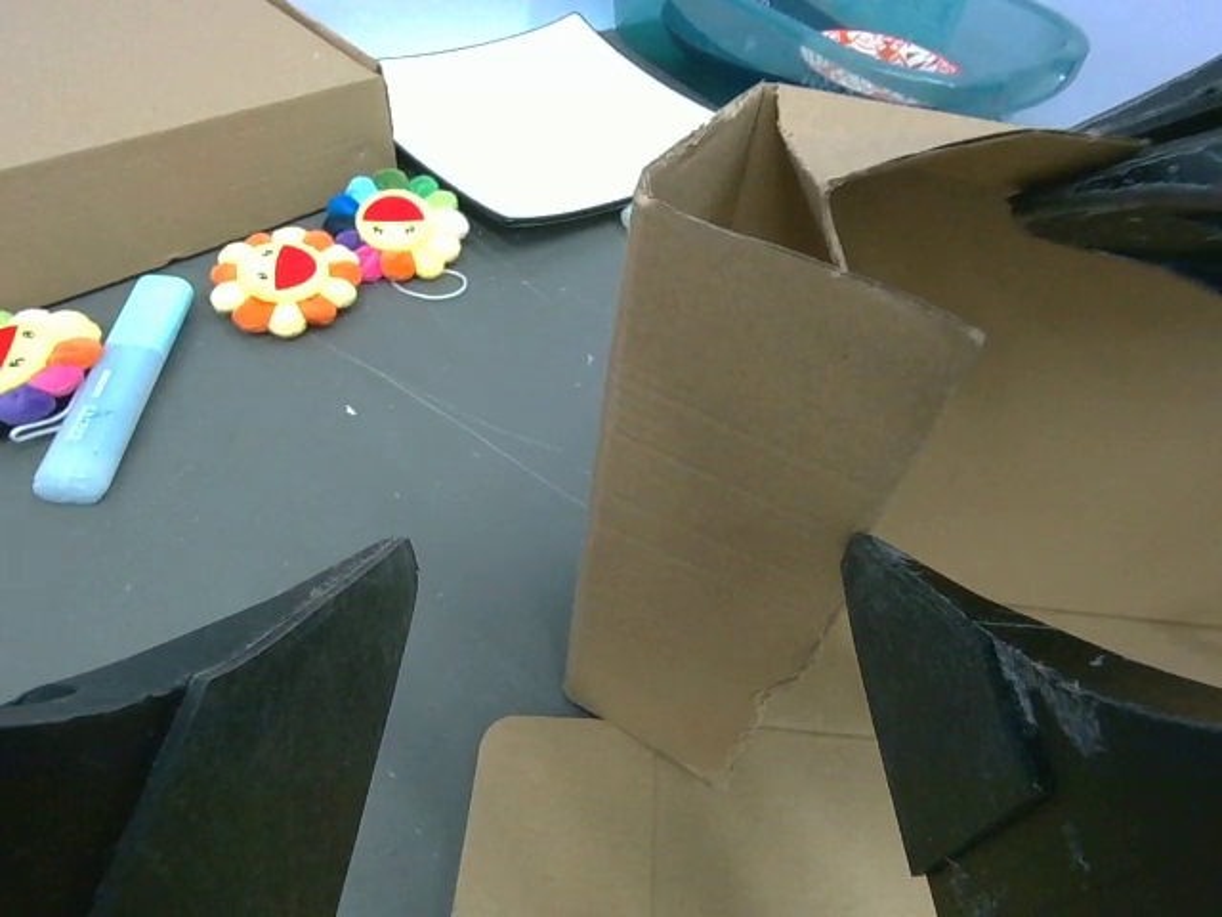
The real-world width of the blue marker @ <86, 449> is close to 2.4 centimeters.
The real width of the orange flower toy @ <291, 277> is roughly 6.3 centimeters.
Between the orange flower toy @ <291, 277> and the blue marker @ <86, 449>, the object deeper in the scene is the orange flower toy.
